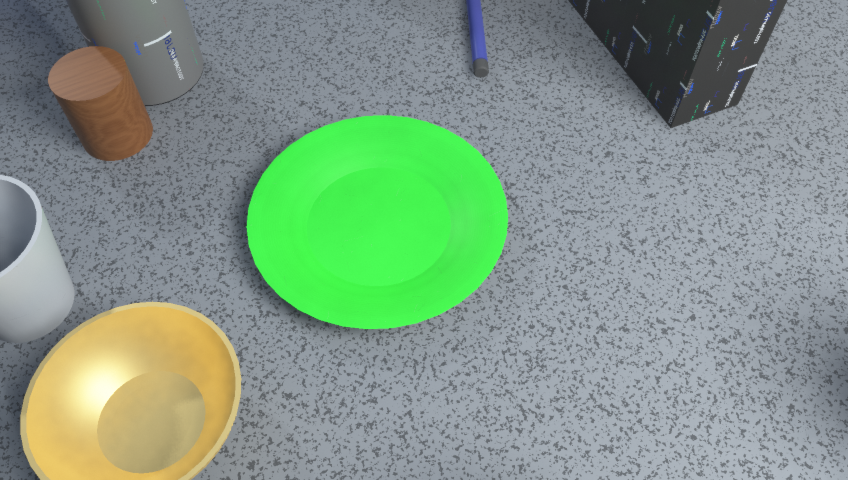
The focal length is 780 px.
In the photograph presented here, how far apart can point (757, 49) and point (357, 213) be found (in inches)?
11.56

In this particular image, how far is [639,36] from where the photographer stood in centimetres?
56.7

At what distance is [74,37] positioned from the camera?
2.054ft

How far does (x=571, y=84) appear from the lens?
0.596m

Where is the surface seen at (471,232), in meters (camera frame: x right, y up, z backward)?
(0.031, 0.005, -0.509)

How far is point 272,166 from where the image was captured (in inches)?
20.91

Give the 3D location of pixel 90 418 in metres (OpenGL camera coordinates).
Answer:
(-0.189, -0.101, -0.444)

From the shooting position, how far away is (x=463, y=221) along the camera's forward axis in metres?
0.517

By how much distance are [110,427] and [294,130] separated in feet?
0.788

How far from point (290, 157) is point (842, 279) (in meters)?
0.369

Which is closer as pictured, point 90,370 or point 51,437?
point 51,437

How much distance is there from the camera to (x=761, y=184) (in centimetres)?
54.3

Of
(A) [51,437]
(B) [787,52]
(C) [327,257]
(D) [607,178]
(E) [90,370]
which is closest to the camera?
(A) [51,437]

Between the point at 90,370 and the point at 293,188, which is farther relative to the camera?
the point at 293,188

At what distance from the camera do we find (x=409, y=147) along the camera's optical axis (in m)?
0.548

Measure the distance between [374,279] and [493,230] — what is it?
0.270ft

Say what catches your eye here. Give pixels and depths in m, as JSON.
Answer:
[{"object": "plate", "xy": [377, 222], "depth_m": 0.521}, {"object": "bowl", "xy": [132, 397], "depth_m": 0.454}]

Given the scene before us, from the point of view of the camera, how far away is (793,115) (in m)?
0.578
